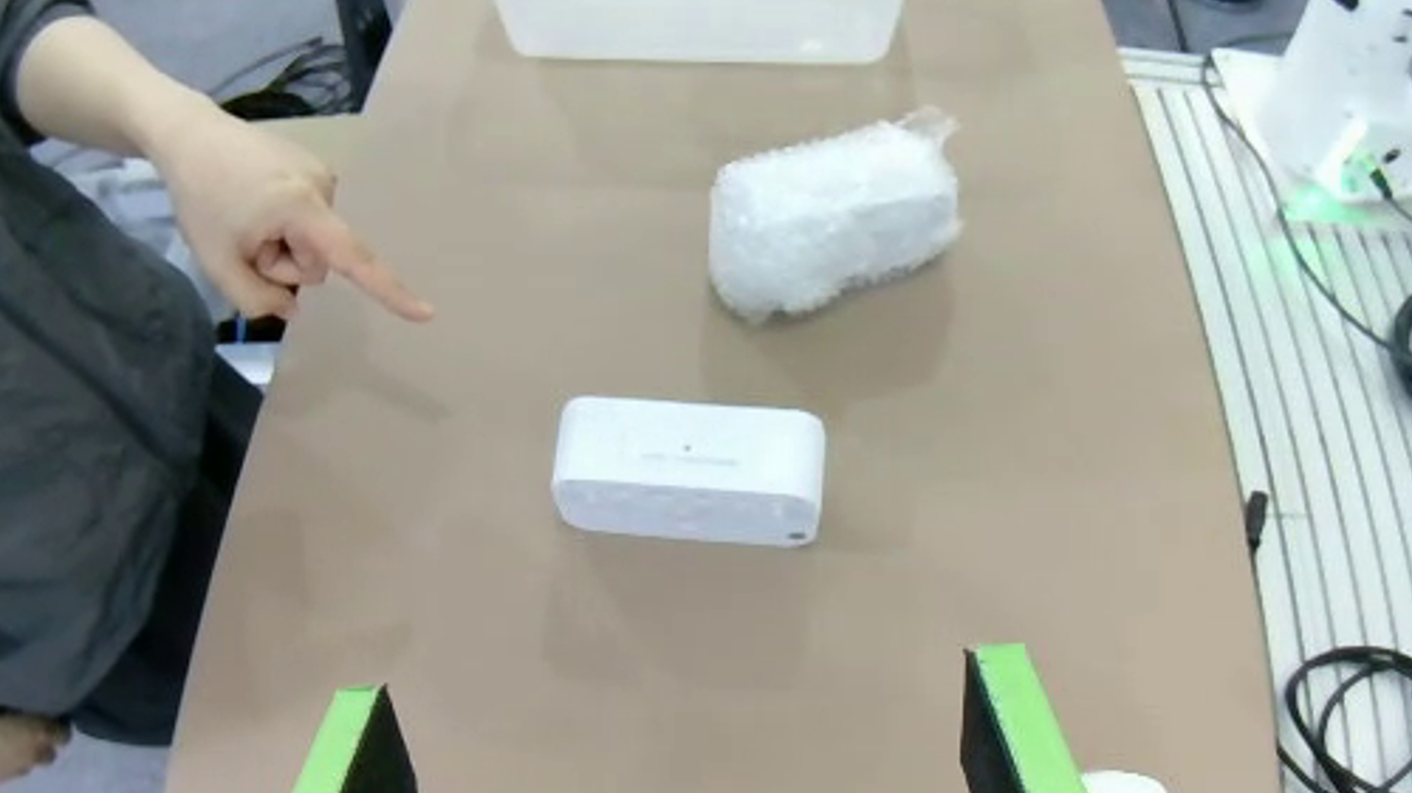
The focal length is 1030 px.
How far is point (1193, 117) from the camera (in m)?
0.906
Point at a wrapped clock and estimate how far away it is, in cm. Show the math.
Position in the image: (834, 221)
Opposite edges: (709, 253), (957, 185)
Span in the image = √((957 − 709)² + (253 − 185)²) = 257 px
Actual span ≈ 15.4 cm
Depth = focal length × actual span ÷ span in the image = 1030 × 15.4 ÷ 257 = 61.7 cm
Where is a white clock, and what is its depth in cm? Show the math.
Position in the image: (690, 469)
Opposite edges: (555, 462), (823, 480)
Span in the image = √((823 − 555)² + (480 − 462)²) = 269 px
Actual span ≈ 13.1 cm
Depth = focal length × actual span ÷ span in the image = 1030 × 13.1 ÷ 269 = 50.2 cm
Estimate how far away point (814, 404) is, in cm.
59.4
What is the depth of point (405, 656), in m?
0.524
